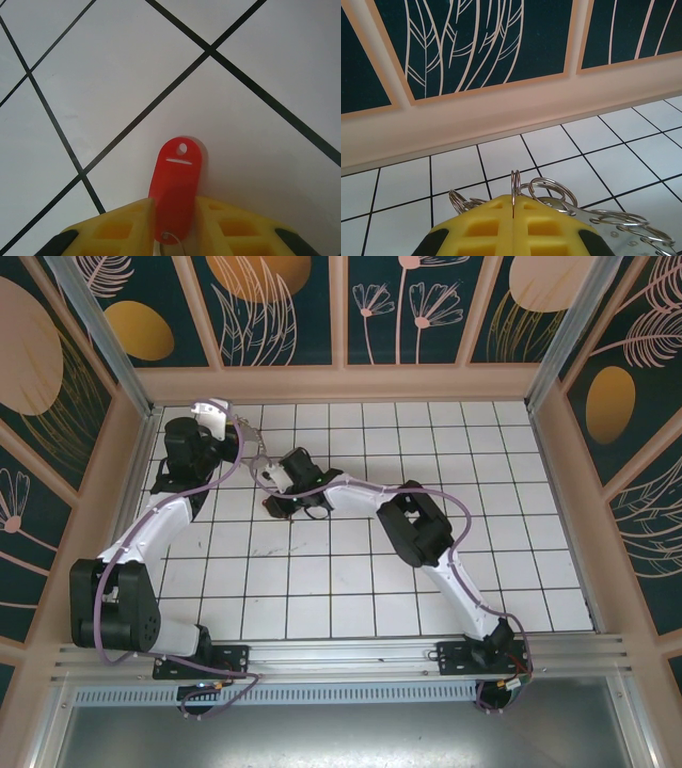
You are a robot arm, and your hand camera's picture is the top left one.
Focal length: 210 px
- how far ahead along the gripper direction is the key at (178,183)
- 0.7cm
